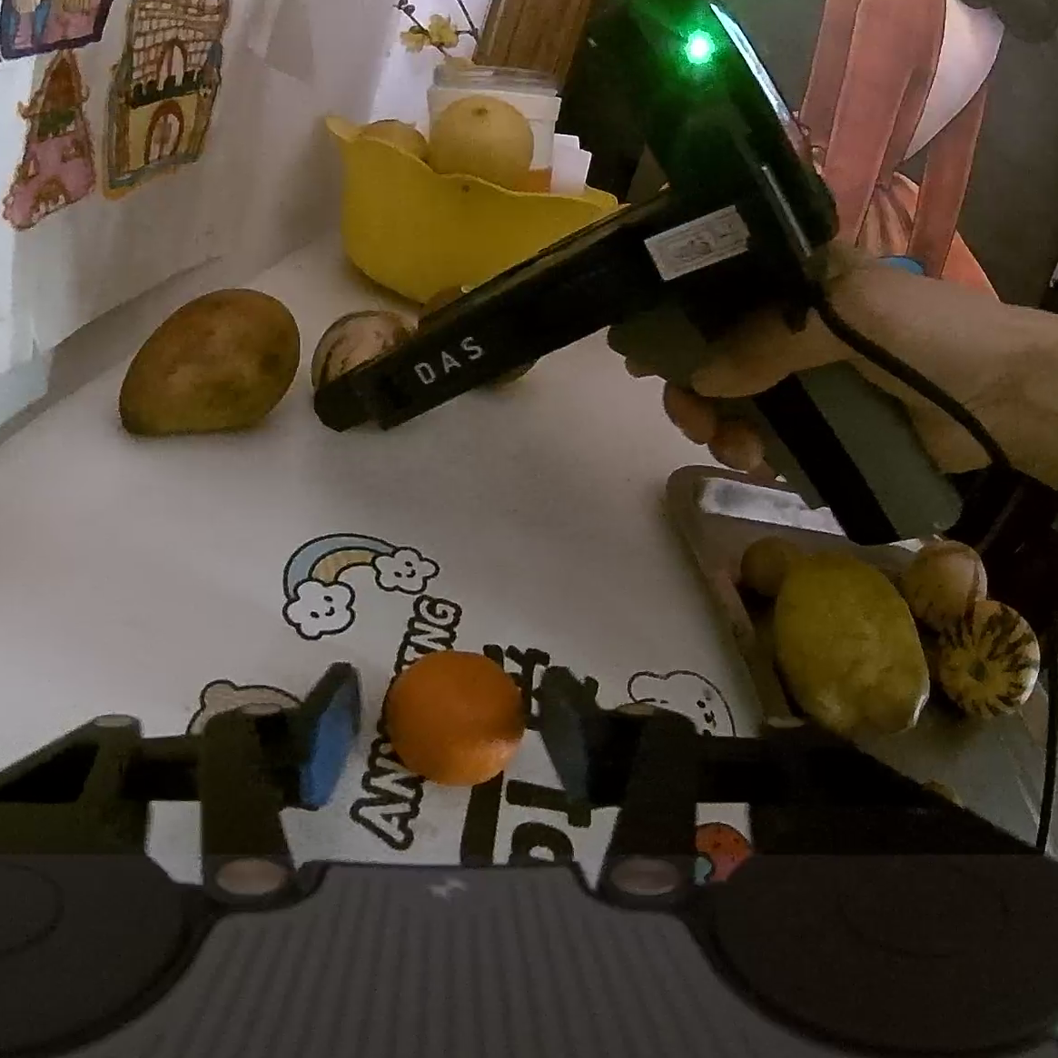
Q1. If things can only be pushed leftward in the camera's view, which of the small orange fruit seen at column 457, row 717 or the worktop seen at column 34, row 616 should be pushed to widen the gap between them?
A1. The worktop.

Q2. Of the worktop seen at column 34, row 616 or the small orange fruit seen at column 457, row 717, which one would someone be wrong to call the one on the right in this photo?
A2. The worktop.

